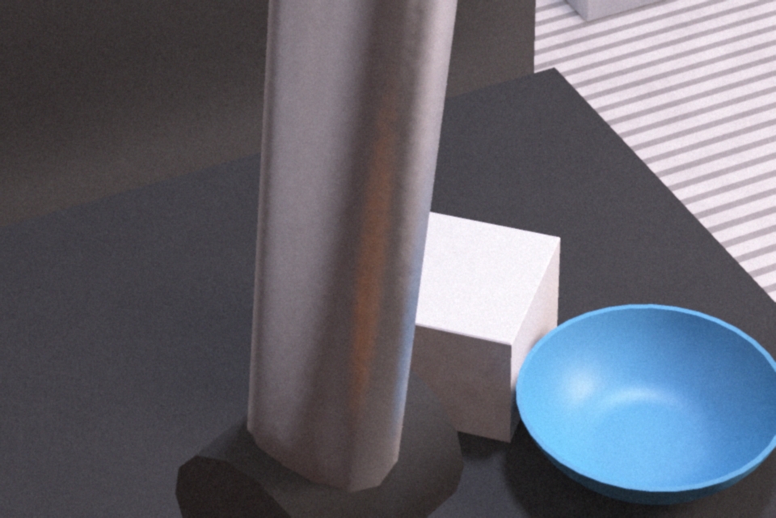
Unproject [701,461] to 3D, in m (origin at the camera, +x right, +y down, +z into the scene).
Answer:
(0.162, 0.105, 1.092)

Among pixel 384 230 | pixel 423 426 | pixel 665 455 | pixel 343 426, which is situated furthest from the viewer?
pixel 665 455

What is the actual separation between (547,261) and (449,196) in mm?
171

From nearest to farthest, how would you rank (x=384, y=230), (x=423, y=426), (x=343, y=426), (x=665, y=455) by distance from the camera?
(x=384, y=230) → (x=343, y=426) → (x=423, y=426) → (x=665, y=455)

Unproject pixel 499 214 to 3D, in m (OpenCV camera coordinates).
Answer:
(0.067, -0.026, 1.262)

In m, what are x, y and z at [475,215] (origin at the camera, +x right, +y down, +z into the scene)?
(0.053, -0.026, 1.262)

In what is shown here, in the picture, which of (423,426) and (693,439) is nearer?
(423,426)

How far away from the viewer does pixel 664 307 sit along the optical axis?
1.132 metres

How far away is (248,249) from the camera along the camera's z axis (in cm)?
124.2

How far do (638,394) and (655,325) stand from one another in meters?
0.038

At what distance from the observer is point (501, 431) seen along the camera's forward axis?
110.8cm

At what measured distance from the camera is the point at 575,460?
1.090 m

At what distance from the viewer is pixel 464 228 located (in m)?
1.140

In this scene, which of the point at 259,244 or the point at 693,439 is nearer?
the point at 259,244

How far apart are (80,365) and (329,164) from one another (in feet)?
1.489

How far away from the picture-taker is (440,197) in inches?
50.23

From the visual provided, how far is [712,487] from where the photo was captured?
103.3 centimetres

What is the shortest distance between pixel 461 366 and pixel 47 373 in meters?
0.238

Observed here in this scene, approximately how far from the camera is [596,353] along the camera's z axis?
1.133m

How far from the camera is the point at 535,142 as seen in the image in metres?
1.317

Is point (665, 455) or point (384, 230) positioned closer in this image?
point (384, 230)

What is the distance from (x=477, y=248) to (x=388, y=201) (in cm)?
36.6
